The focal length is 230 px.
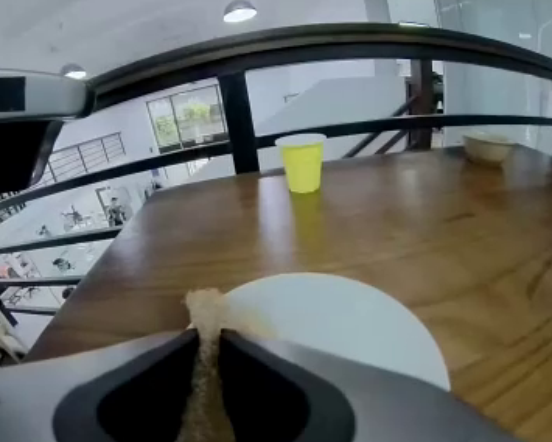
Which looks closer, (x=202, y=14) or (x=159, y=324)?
(x=159, y=324)

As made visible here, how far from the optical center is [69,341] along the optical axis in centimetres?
12.8

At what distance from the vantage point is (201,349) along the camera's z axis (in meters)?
0.099

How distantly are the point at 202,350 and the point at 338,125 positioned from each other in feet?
1.876

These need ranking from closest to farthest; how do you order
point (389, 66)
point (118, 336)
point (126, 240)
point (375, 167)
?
1. point (118, 336)
2. point (126, 240)
3. point (375, 167)
4. point (389, 66)

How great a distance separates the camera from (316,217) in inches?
11.39

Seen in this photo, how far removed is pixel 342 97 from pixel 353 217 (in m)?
2.052

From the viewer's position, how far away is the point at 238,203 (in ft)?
1.151

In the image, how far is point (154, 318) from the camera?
15.9 cm

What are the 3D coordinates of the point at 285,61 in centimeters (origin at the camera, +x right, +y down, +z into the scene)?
(3.6, -34.4, 46.1)

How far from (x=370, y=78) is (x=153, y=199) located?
7.664ft

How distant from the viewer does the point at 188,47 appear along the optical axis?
401 millimetres

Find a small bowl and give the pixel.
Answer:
(484, 148)

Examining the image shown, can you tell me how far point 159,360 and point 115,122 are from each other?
729.3 cm

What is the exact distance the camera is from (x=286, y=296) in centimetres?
16.5

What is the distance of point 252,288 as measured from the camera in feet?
0.565

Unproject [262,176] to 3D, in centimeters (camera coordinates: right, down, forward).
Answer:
(-2.5, -8.6, 45.4)

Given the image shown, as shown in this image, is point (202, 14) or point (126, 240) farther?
point (202, 14)
